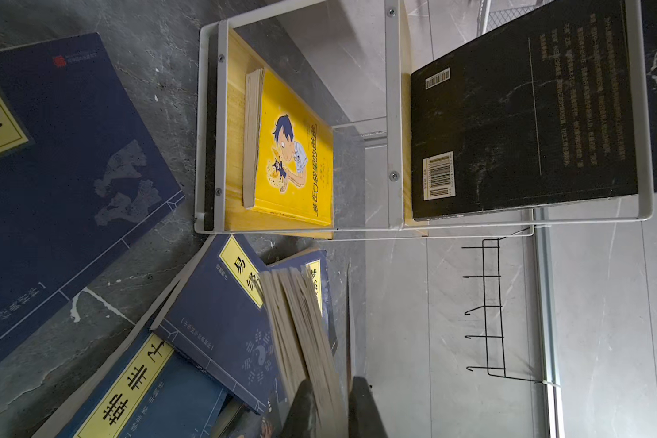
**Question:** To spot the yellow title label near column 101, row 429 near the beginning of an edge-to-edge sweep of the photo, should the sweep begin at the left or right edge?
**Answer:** left

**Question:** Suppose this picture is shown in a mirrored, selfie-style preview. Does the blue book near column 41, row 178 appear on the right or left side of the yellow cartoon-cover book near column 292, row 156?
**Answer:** right

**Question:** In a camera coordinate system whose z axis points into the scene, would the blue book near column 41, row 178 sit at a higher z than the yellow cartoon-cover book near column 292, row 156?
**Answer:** no

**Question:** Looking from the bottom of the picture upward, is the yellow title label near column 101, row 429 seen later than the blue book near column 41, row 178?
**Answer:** no

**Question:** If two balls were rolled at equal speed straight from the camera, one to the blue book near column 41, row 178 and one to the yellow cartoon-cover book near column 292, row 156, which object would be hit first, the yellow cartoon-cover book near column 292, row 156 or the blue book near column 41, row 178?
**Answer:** the blue book

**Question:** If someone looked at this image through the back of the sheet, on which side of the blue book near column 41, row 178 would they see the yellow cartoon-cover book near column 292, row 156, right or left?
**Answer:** left

